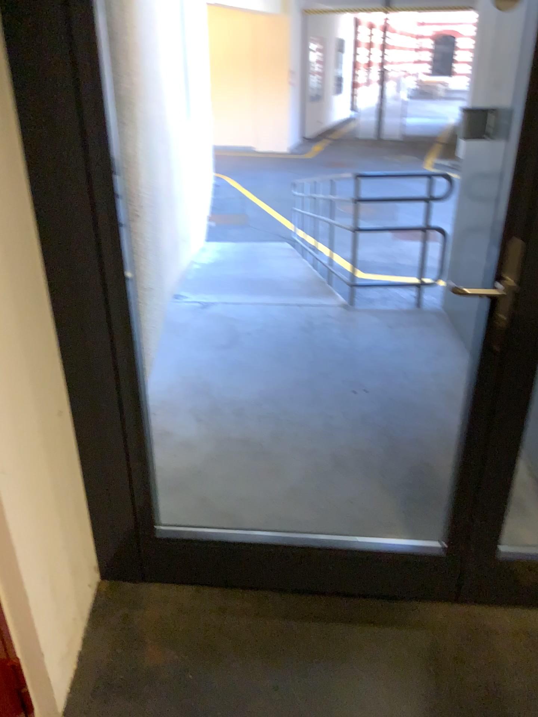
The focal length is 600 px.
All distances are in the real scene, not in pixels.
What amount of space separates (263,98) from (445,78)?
1126mm

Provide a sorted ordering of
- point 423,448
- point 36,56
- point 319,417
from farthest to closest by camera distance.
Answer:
1. point 319,417
2. point 423,448
3. point 36,56

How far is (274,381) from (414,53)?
1.98 m

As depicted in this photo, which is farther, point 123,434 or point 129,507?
point 129,507

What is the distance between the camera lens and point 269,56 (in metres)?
2.94

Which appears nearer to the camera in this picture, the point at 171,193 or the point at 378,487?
the point at 378,487

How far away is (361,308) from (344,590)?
2.33 metres

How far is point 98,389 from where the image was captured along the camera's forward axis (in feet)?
5.35

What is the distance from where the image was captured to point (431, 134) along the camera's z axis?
3482 mm

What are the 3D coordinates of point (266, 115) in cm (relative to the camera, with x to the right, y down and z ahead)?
(-1, -115, 291)

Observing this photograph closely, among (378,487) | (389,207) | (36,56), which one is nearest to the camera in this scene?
(36,56)

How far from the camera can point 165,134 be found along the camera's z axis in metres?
2.56

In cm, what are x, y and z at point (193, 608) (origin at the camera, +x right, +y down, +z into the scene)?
(-23, 79, 184)

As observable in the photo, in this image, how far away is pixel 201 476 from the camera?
2.42m

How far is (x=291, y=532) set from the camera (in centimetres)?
205

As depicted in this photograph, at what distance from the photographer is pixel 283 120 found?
288 cm

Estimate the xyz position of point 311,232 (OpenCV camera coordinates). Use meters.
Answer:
(0.27, -0.75, 3.79)

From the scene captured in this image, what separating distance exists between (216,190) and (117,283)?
222 centimetres

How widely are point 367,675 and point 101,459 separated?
960 millimetres

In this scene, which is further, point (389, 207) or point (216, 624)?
point (389, 207)

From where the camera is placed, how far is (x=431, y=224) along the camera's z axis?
371 cm

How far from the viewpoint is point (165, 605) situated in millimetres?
1852

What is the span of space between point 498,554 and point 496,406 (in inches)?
20.9
